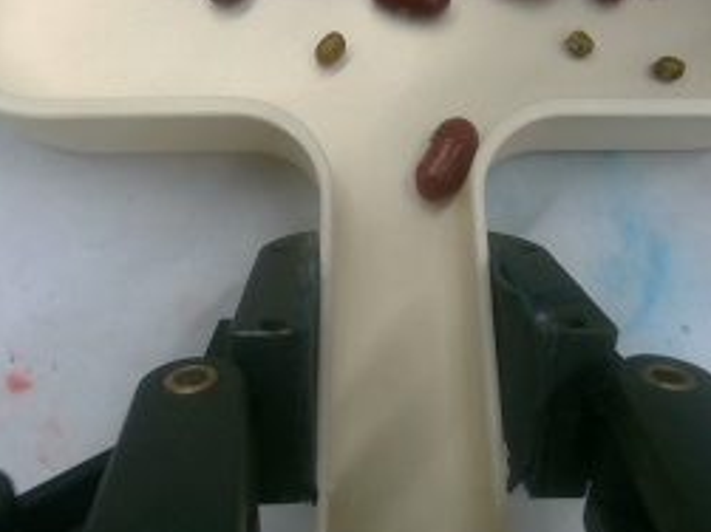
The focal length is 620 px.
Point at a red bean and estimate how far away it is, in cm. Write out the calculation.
Pixel: (443, 171)
Opposite edges: (427, 200), (466, 121)
Apparent size = sqrt((466 - 427)^2 + (200 - 121)^2) = 88 px
True size: about 1.4 cm
Depth = focal length * true size / apparent size = 620 * 1.4 / 88 = 9.9 cm
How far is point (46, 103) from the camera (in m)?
0.092
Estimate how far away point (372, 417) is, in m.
0.097
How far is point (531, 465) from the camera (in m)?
0.078
